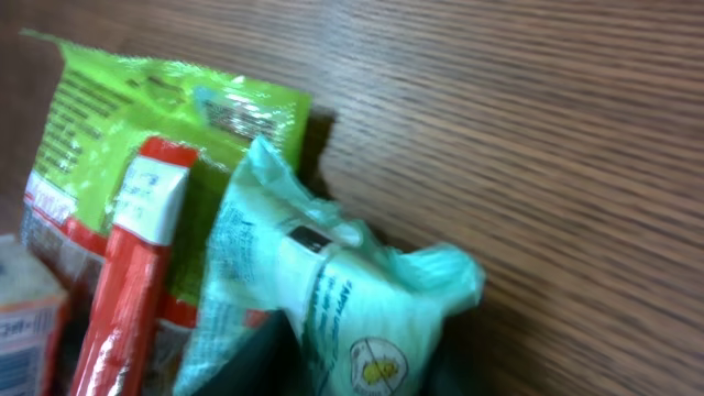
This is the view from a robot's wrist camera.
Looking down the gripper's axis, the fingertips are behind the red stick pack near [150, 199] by 1.2 inches.
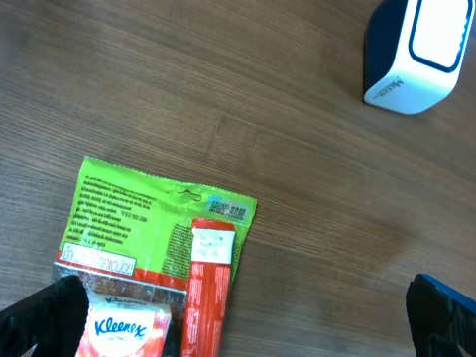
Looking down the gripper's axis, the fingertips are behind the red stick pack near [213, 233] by 5.2 inches.
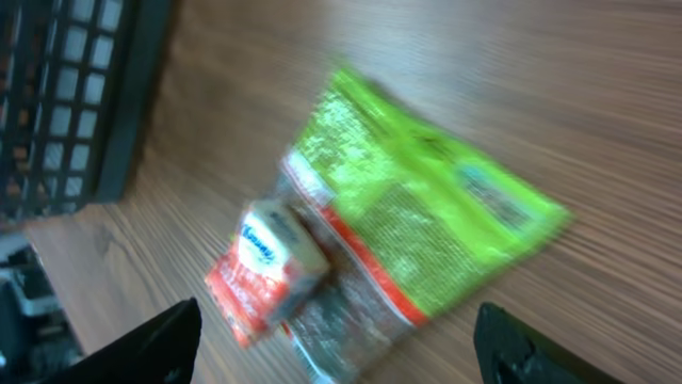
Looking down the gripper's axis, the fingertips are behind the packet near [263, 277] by 3.1 inches.
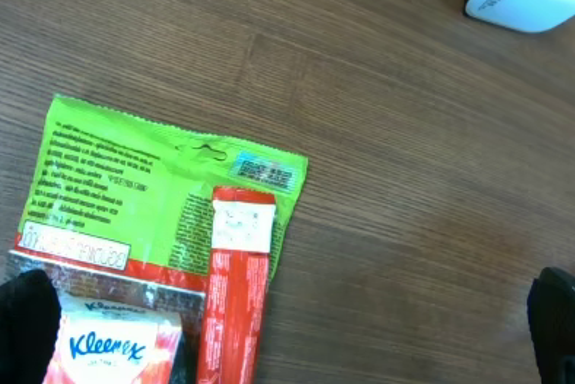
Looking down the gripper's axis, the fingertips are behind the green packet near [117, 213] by 4.6 inches.
